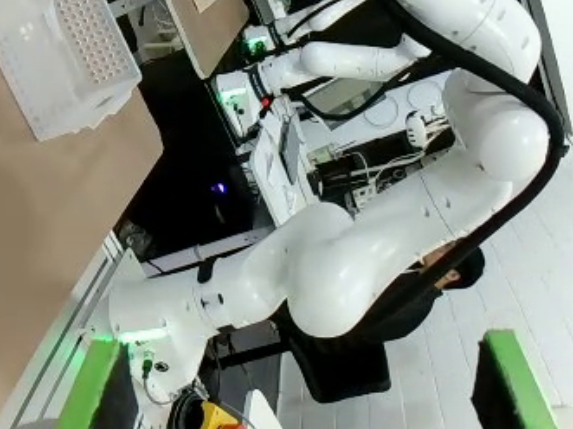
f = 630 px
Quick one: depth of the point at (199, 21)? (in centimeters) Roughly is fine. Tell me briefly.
From the viewpoint of this photo, the point at (199, 21) is 199 cm away.

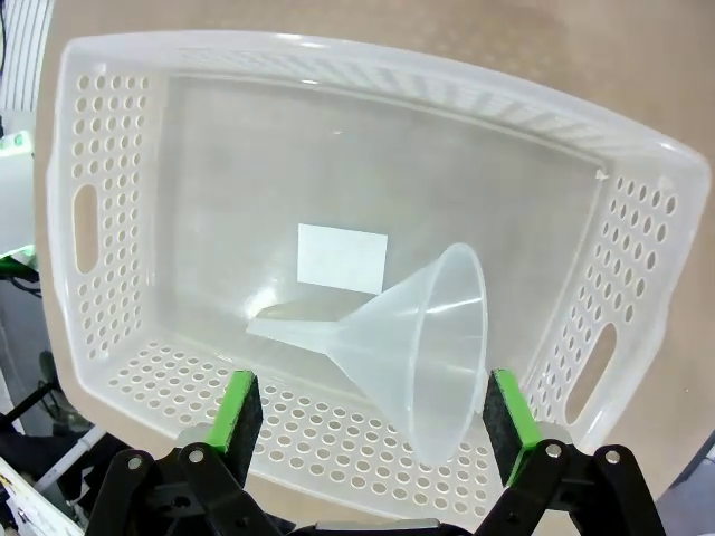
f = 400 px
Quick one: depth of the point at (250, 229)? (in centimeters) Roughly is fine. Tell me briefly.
From the viewpoint of this photo, the point at (250, 229) is 23 cm away.

